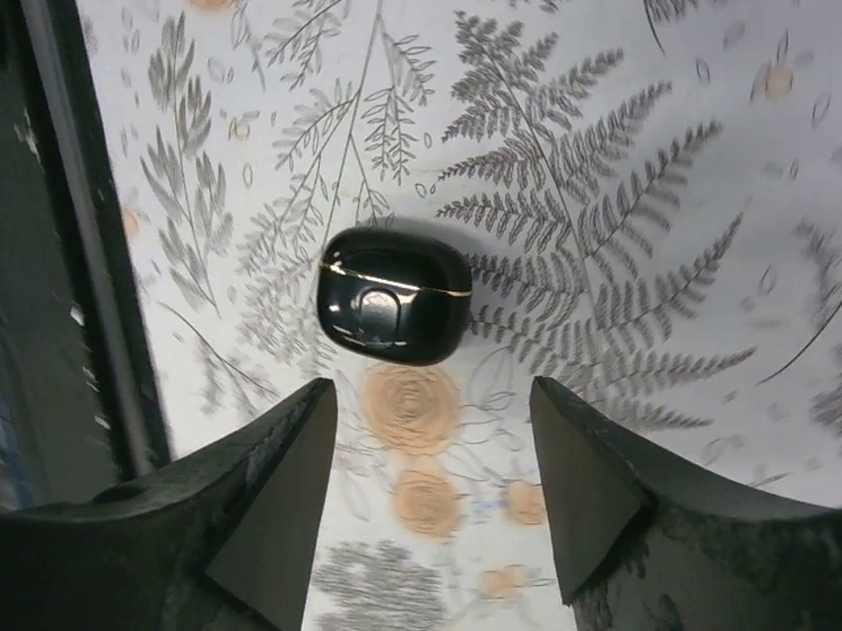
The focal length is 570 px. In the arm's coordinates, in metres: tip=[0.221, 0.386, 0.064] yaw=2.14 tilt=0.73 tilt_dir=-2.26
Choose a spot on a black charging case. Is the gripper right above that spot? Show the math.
Black charging case: pixel (394, 275)
Going straight down, the gripper lands at: (478, 341)
Offset right in the picture ≈ -0.024 m
Offset up in the picture ≈ 0.026 m
Picture right, in the arm's axes = (cos(yaw), sin(yaw)) = (cos(2.14), sin(2.14)) = (-0.539, 0.842)
Picture up, in the arm's axes = (-sin(yaw), cos(yaw)) = (-0.842, -0.539)
Move = offset right * picture right + offset up * picture up = -0.024 * (-0.539, 0.842) + 0.026 * (-0.842, -0.539) = (-0.009, -0.034) m
Goal = tip + move = (0.221, 0.386) + (-0.009, -0.034) = (0.212, 0.352) m
Length of the move = sqrt((-0.009)^2 + (-0.034)^2) = 0.035 m
Lined up (within 0.02 m)? 0.035 >= 0.02, so no
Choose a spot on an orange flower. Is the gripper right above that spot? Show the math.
Orange flower: pixel (525, 498)
Going straight down, the gripper lands at: (478, 341)
Offset right in the picture ≈ 0.017 m
Offset up in the picture ≈ -0.060 m
Picture right, in the arm's axes = (cos(yaw), sin(yaw)) = (cos(2.14), sin(2.14)) = (-0.539, 0.842)
Picture up, in the arm's axes = (-sin(yaw), cos(yaw)) = (-0.842, -0.539)
Move = offset right * picture right + offset up * picture up = 0.017 * (-0.539, 0.842) + (-0.060) * (-0.842, -0.539) = (0.041, 0.047) m
Goal = tip + move = (0.221, 0.386) + (0.041, 0.047) = (0.262, 0.433) m
Length of the move = sqrt(0.041^2 + 0.047^2) = 0.062 m
Lined up (within 0.02 m)? 0.062 >= 0.02, so no
